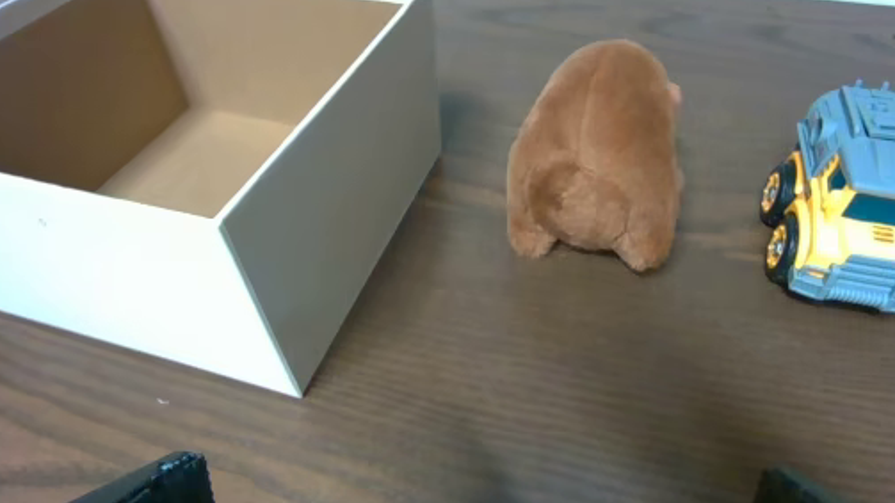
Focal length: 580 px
Q1. If I nudge the yellow-blue truck @ (860, 217) away from the brown plush @ (598, 153), which way does it travel in the photo, right or left?
A. left
B. right
A1. B. right

Q2. Compared with the left side of the image, does the right side show more or less of the brown plush @ (598, 153)?
A. more
B. less
A2. A. more

